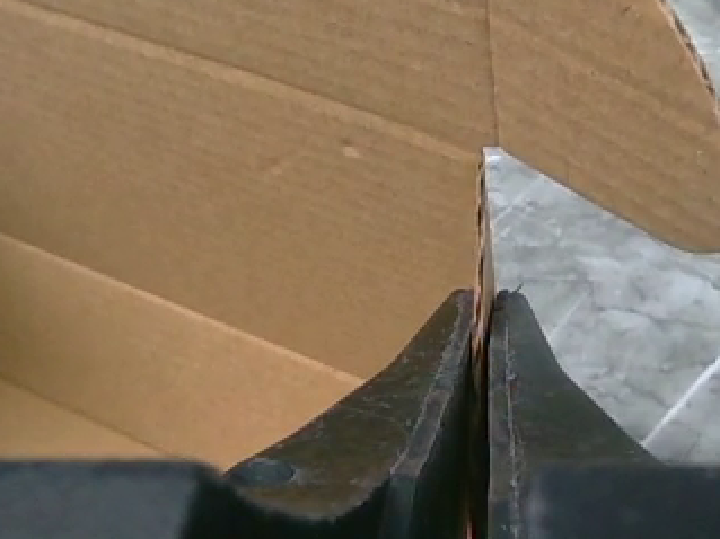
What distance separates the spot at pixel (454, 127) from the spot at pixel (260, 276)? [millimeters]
Approximately 75 millimeters.
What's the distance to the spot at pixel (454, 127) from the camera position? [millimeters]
142 millimeters.
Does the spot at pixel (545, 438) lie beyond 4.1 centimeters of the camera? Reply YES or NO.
YES.
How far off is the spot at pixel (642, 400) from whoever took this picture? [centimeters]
I'd estimate 25.4 centimeters.
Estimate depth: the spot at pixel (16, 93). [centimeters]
Looks like 19.9 centimeters.
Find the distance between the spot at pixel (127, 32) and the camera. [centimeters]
Maybe 16.8 centimeters.
